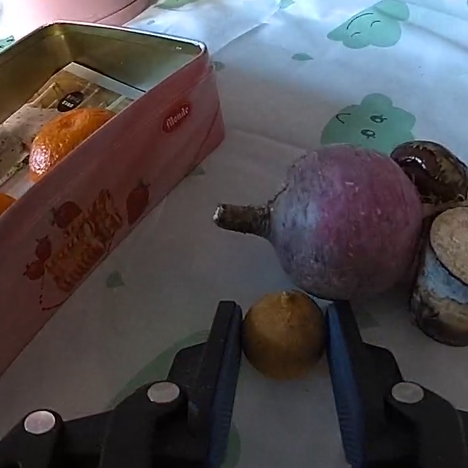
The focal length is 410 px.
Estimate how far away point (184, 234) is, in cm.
16.0
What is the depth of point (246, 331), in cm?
11.1
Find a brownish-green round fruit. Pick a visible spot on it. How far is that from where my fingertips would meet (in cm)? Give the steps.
Where the fingertips would meet: pixel (283, 320), depth ≈ 12.9 cm
Brownish-green round fruit: pixel (284, 325), depth ≈ 10.7 cm
Forward = object depth - fingertip depth = 10.7 - 12.9 = -2.2 cm
Right of the fingertips ≈ 0.0 cm
Down from the fingertips ≈ -0.5 cm
Total distance = √(forward² + right² + down²) = √((-2.2)² + 0.0² + (-0.5)²) = 2.3 cm
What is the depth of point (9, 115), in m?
0.227
